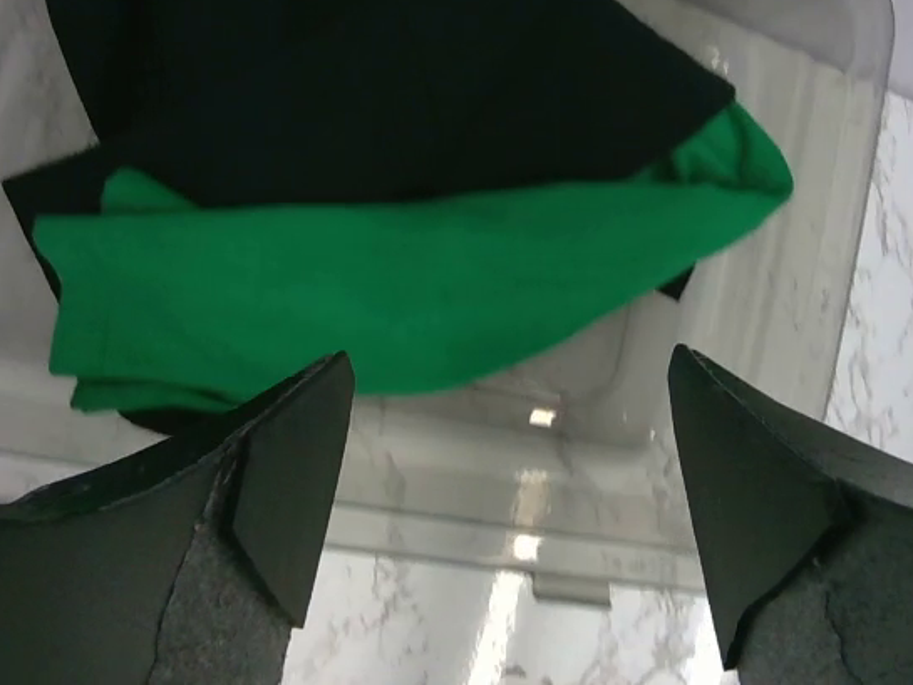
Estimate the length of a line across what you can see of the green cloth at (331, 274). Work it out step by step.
Real size ≈ 31.3 cm
Opposite edges: (61, 303), (750, 230)
Size in pixels = √((750 - 61)² + (303 - 230)²) = 693 px
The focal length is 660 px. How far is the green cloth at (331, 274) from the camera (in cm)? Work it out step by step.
Depth = focal length · real size / size in pixels = 660 · 31.3 / 693 = 29.8 cm
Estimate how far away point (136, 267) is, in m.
0.28
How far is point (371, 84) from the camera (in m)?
0.24
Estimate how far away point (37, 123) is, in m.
0.31
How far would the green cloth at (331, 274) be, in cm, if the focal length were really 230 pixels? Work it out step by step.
Depth = focal length · real size / size in pixels = 230 · 31.3 / 693 = 10.4 cm
